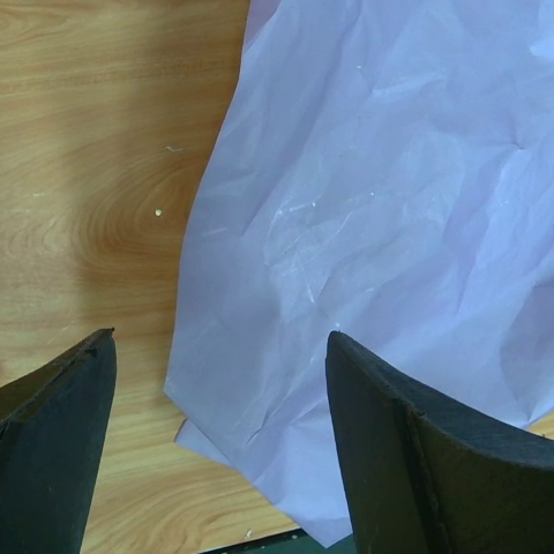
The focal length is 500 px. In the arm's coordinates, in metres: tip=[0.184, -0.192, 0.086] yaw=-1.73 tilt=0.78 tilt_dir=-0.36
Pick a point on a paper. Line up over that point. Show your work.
Paper: pixel (450, 201)
Going straight down, the gripper lands at: (211, 331)
Error right in the image ~ 0.087 m
Error up in the image ~ 0.043 m
Image right, in the arm's axes = (cos(yaw), sin(yaw)) = (cos(-1.73), sin(-1.73)) = (-0.159, -0.987)
Image up, in the arm's axes = (-sin(yaw), cos(yaw)) = (0.987, -0.159)
Move = error right * image right + error up * image up = 0.087 * (-0.159, -0.987) + 0.043 * (0.987, -0.159) = (0.029, -0.093) m
Goal = tip + move = (0.184, -0.192) + (0.029, -0.093) = (0.213, -0.285) m
Length of the move = sqrt(0.029**2 + (-0.093)**2) = 0.097 m
Lined up already (within 0.02 m)? 0.097 >= 0.02, so no
